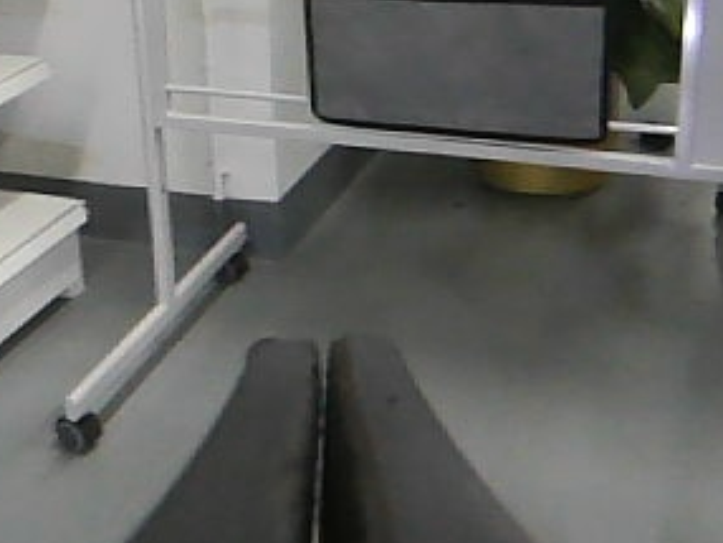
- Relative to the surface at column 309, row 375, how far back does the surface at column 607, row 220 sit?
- ~223 cm
